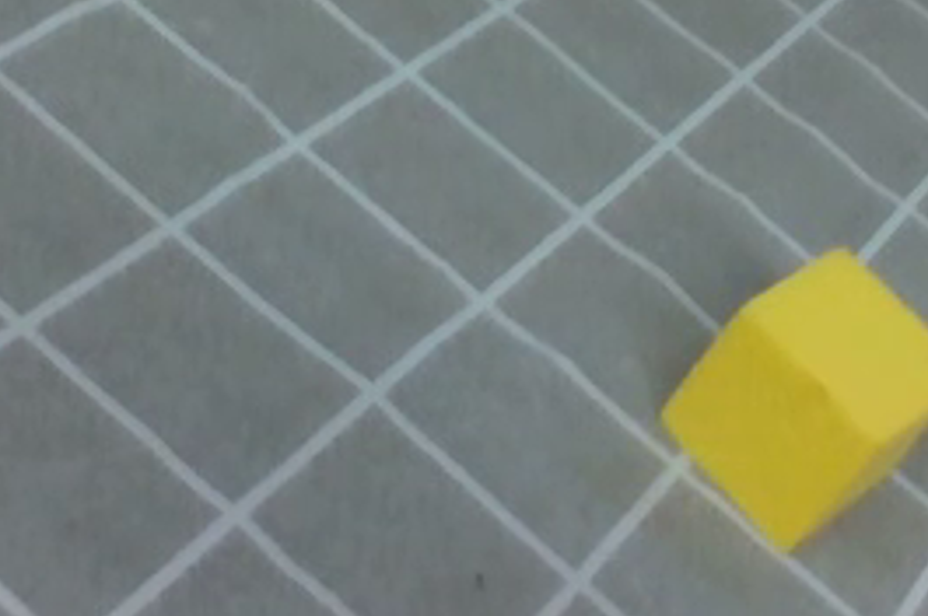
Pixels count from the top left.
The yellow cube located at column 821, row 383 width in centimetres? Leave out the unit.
4.8
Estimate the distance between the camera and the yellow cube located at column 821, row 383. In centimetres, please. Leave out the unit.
37.4
